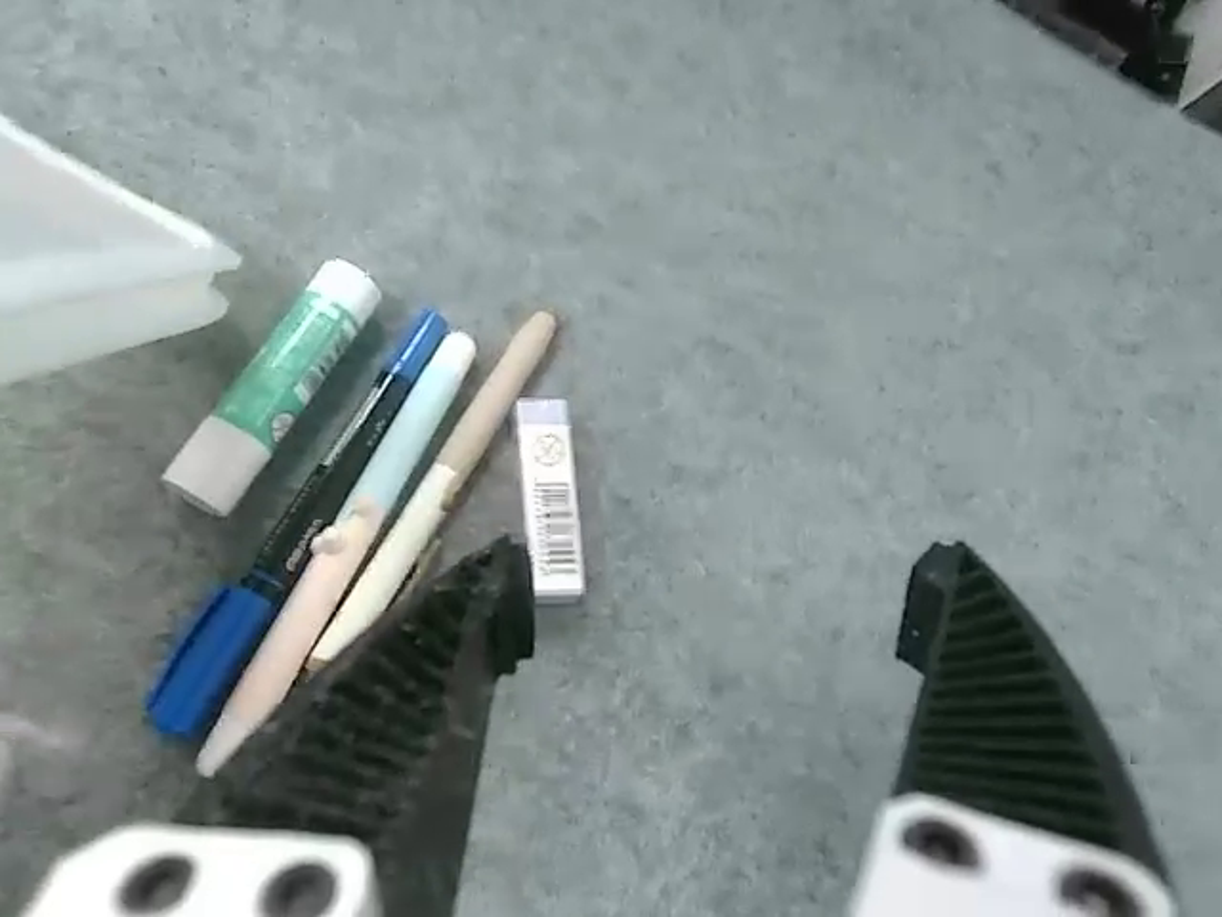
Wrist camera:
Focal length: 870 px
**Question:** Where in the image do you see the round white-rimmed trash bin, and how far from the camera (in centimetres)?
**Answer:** This photo doesn't show any round white-rimmed trash bin.

